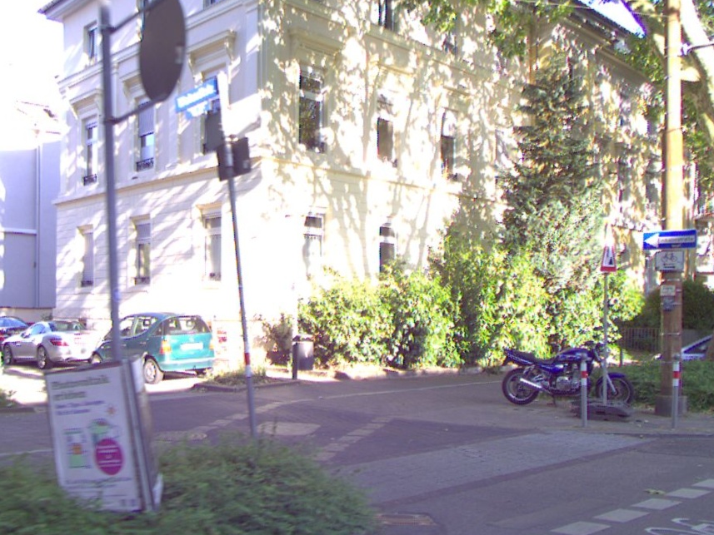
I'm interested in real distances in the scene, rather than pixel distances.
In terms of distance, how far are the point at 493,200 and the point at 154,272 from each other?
490 inches

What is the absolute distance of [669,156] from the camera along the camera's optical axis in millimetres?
42866

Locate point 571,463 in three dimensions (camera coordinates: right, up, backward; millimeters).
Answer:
(2304, -2082, -9505)

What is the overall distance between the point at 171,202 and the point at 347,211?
522 centimetres

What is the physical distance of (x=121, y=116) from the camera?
5070 mm

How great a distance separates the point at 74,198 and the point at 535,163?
1555cm

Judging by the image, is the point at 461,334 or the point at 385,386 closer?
the point at 385,386

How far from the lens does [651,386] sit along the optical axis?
15573 millimetres

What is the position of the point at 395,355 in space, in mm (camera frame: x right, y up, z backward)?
(895, -2085, -20570)

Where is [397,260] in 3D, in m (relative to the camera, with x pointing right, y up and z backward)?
(1.07, 0.17, -23.32)

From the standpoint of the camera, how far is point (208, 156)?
76.2ft

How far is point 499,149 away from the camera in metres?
31.5

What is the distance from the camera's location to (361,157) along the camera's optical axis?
81.4ft

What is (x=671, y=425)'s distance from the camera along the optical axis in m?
12.3

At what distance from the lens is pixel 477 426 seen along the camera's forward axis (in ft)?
39.2

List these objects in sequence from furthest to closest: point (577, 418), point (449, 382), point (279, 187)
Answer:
1. point (279, 187)
2. point (449, 382)
3. point (577, 418)

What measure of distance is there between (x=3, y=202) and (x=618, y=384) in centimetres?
3232

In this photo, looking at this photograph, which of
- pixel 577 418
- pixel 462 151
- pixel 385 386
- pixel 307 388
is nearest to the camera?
pixel 577 418

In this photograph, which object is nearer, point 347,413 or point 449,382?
point 347,413

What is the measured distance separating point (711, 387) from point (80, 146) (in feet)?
71.8

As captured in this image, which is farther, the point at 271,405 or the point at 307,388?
the point at 307,388

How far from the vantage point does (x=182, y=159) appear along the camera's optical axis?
2409 cm

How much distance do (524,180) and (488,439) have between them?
55.2 feet
